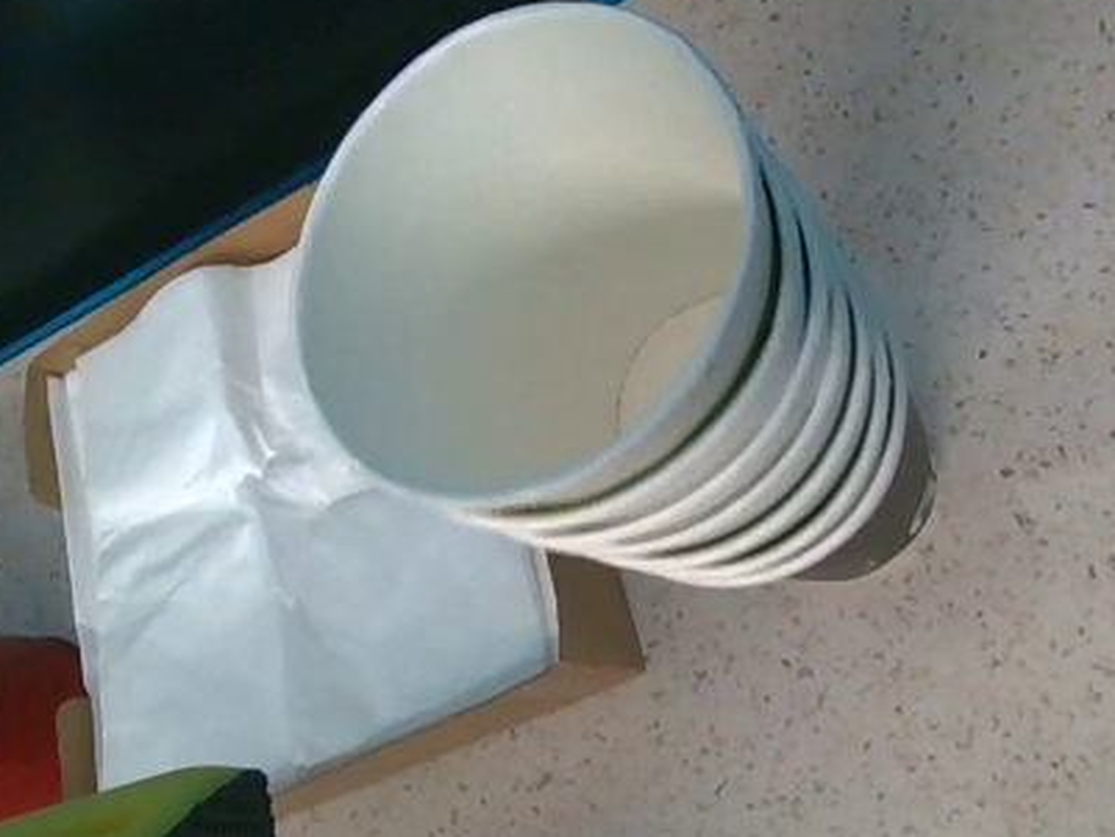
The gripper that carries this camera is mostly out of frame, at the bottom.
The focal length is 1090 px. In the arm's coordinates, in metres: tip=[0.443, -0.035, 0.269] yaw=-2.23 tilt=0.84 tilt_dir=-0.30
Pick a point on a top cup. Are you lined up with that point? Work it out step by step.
Top cup: pixel (535, 262)
Where the gripper would land if lowered straight down: (1037, 780)
Error right in the picture ≈ -0.072 m
Error up in the picture ≈ 0.105 m
Picture right, in the arm's axes = (cos(yaw), sin(yaw)) = (cos(-2.23), sin(-2.23)) = (-0.612, -0.790)
Picture up, in the arm's axes = (-sin(yaw), cos(yaw)) = (0.790, -0.612)
Move = error right · picture right + error up · picture up = -0.072 · (-0.612, -0.790) + 0.105 · (0.790, -0.612) = (0.127, -0.007) m
Target = tip + move = (0.443, -0.035) + (0.127, -0.007) = (0.570, -0.042) m
Distance to move = √(0.127² + (-0.007)²) = 0.127 m
Lined up (within 0.02 m)? 0.127 ≥ 0.02, so no
